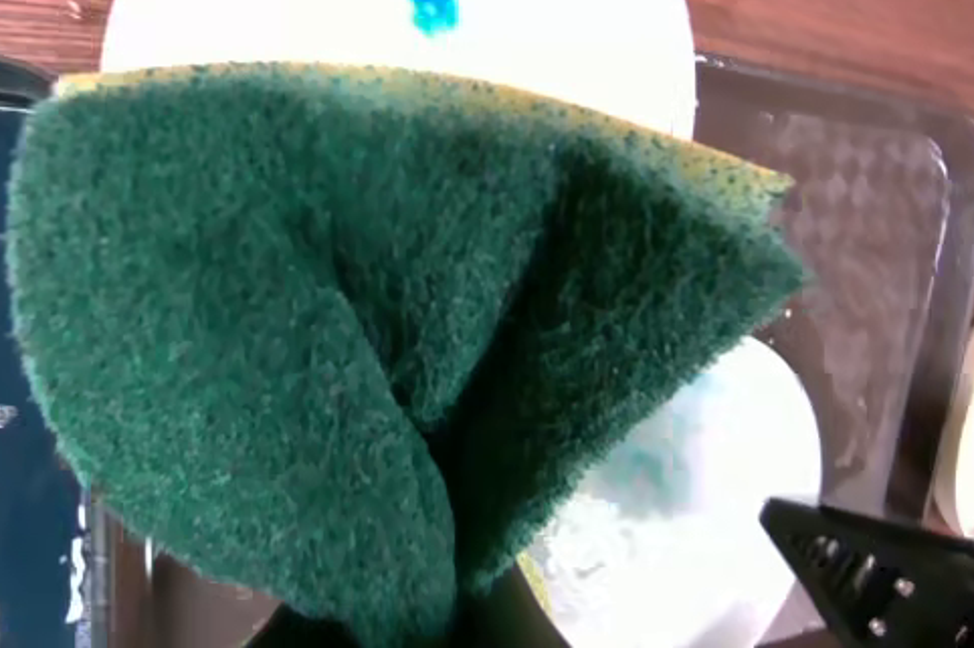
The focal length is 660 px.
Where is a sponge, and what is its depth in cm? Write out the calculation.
Location: (380, 275)
Edges: (9, 222), (627, 428)
Size in the image = √((627 - 9)² + (428 - 222)²) = 651 px
Actual size ≈ 7.1 cm
Distance = focal length · actual size / size in the image = 660 · 7.1 / 651 = 7.2 cm
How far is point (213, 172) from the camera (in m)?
0.07
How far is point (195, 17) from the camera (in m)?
0.17
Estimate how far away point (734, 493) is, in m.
0.31
